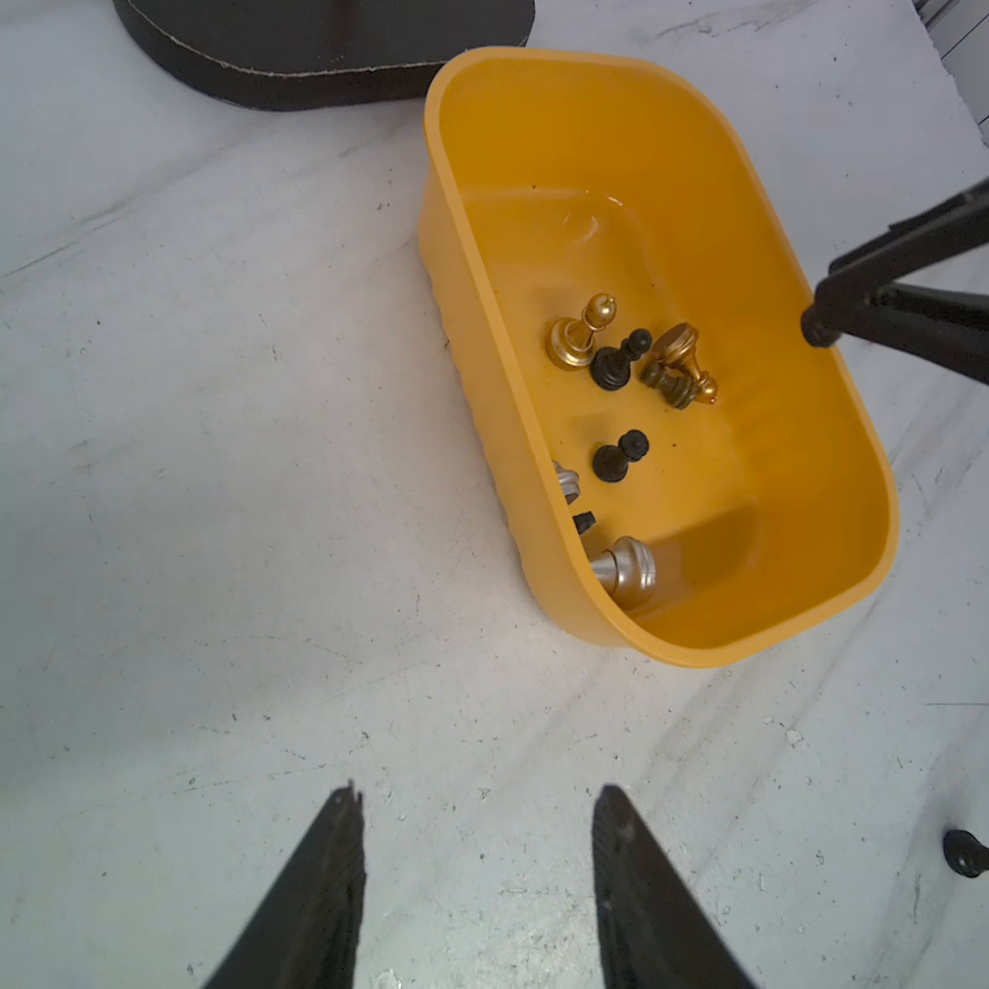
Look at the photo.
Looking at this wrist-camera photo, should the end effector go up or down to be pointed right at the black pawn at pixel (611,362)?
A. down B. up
B.
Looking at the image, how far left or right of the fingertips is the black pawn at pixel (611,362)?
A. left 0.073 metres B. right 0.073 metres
B.
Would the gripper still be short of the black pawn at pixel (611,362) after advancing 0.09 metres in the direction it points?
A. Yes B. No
A.
